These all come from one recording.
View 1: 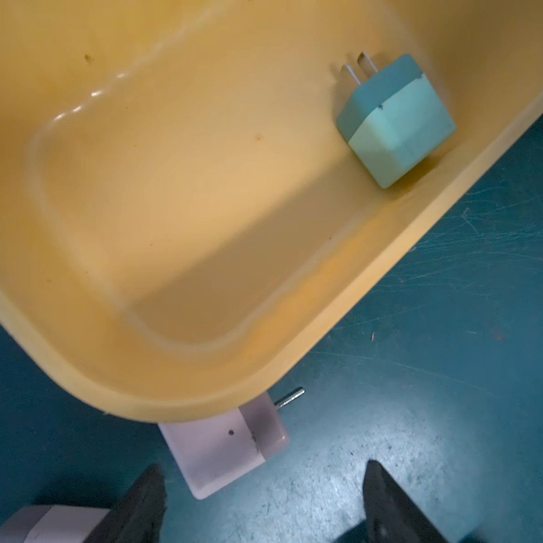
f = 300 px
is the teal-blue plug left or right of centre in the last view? Right
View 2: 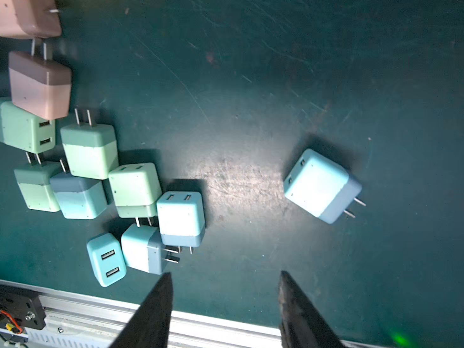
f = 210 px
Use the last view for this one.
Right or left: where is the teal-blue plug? Left
